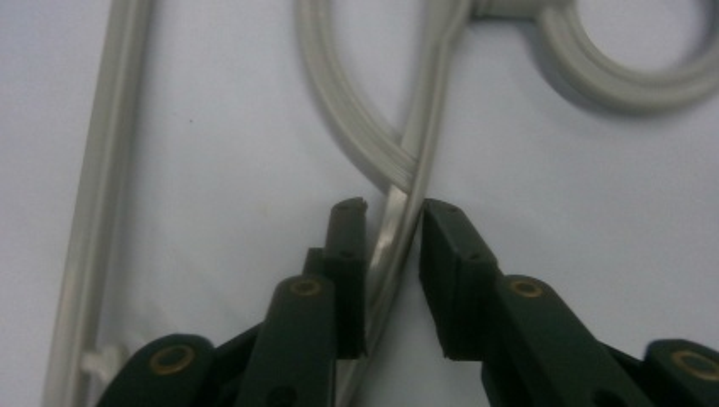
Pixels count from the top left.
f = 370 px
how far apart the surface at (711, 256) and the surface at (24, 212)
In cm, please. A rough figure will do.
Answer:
21 cm.
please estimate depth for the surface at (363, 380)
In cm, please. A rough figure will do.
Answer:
9 cm.
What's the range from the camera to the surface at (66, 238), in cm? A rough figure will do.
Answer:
10 cm.
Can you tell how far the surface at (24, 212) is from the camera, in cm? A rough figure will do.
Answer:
11 cm.
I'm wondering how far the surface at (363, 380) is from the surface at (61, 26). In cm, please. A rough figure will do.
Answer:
14 cm.
